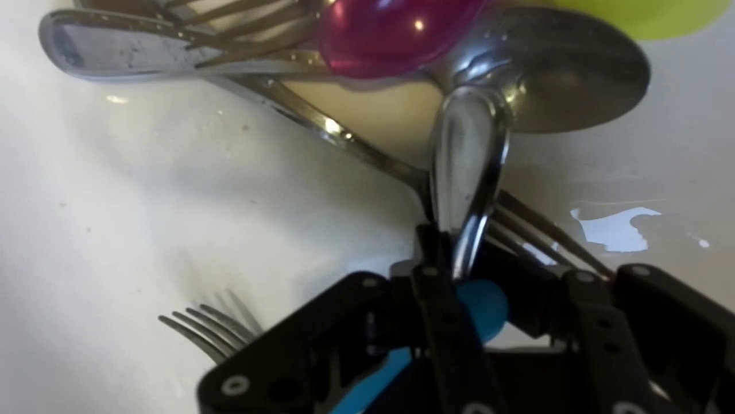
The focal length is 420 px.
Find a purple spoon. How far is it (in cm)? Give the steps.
Location: (383, 36)
Edges: (318, 39), (460, 39)
Span in pixels = 460 - 318 = 142 px
Actual span ≈ 4.5 cm
Distance = focal length · actual span / span in pixels = 420 · 4.5 / 142 = 13.3 cm
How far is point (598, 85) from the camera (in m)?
0.14
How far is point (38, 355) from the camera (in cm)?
19.5
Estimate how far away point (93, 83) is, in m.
0.15
